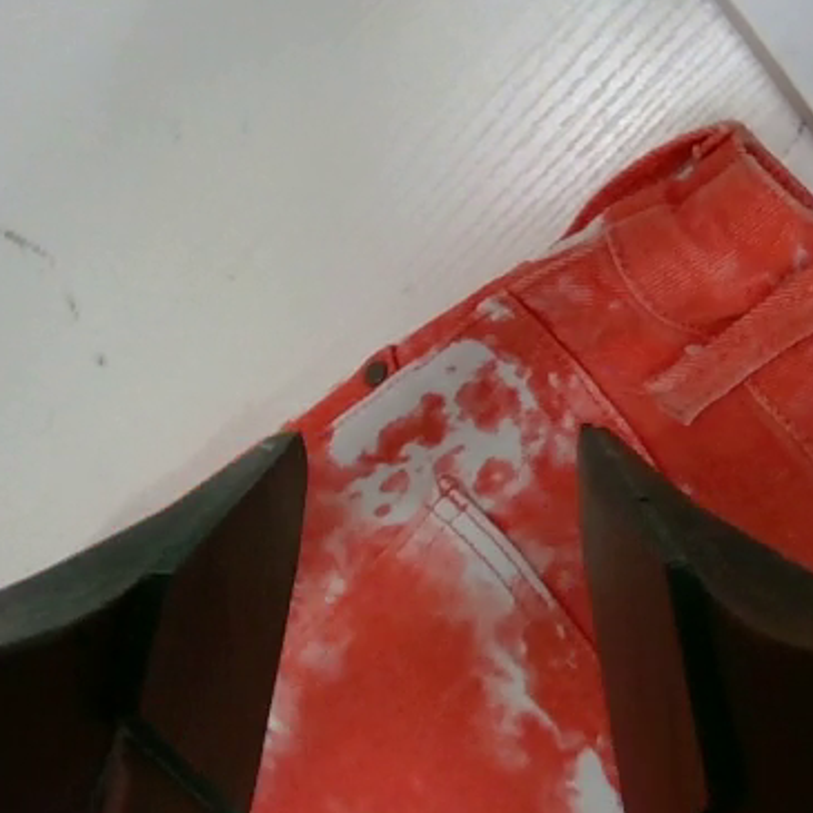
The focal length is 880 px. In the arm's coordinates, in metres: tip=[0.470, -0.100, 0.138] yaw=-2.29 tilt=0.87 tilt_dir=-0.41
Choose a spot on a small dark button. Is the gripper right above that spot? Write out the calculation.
Small dark button: pixel (375, 373)
Where the gripper would land: (554, 395)
Offset right in the image ≈ -0.049 m
Offset up in the image ≈ 0.005 m
Image right, in the arm's axes = (cos(yaw), sin(yaw)) = (cos(-2.29), sin(-2.29)) = (-0.659, -0.752)
Image up, in the arm's axes = (-sin(yaw), cos(yaw)) = (0.752, -0.659)
Move = offset right · image right + offset up · image up = -0.049 · (-0.659, -0.752) + 0.005 · (0.752, -0.659) = (0.036, 0.034) m
Goal = tip + move = (0.470, -0.100) + (0.036, 0.034) = (0.506, -0.066) m
Distance to move = √(0.036² + 0.034²) = 0.050 m
Lined up (within 0.02 m)? 0.050 ≥ 0.02, so no
